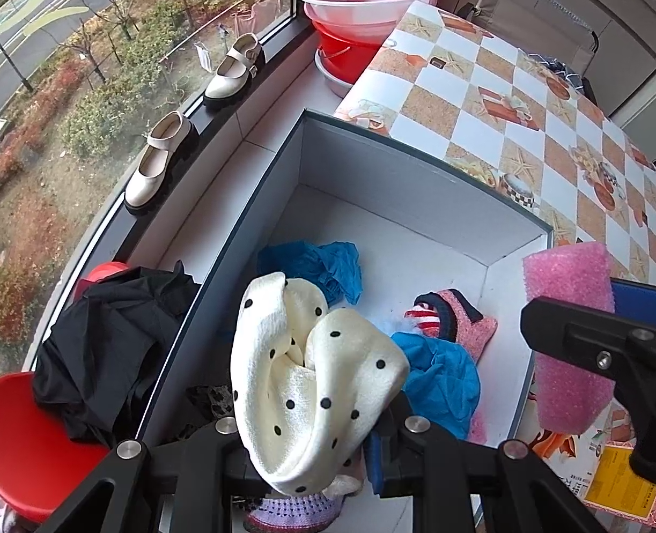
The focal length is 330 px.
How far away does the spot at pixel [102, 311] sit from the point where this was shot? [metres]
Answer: I'd estimate 0.391 metres.
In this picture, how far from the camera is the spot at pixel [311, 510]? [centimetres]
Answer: That's 15.2 centimetres.
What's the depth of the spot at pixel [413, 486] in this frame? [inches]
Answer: It's roughly 2.6 inches from the lens.
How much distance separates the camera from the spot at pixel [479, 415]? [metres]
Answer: 0.193 metres from the camera.
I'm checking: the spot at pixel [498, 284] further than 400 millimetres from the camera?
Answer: no
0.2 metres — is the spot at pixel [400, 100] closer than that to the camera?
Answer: no
